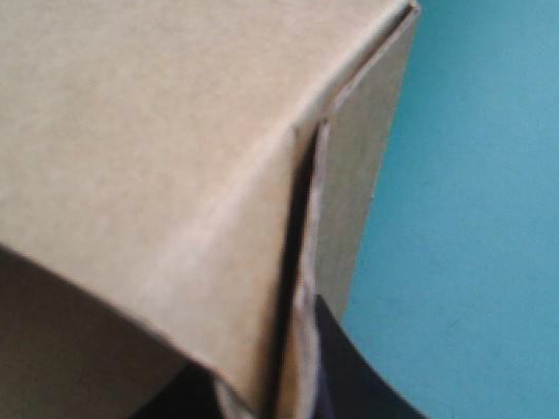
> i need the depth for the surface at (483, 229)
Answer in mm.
283
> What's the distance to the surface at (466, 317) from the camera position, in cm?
25.6
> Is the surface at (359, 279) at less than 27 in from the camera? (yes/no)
Yes.
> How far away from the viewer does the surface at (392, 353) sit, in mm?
249
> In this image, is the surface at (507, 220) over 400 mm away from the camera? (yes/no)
No.
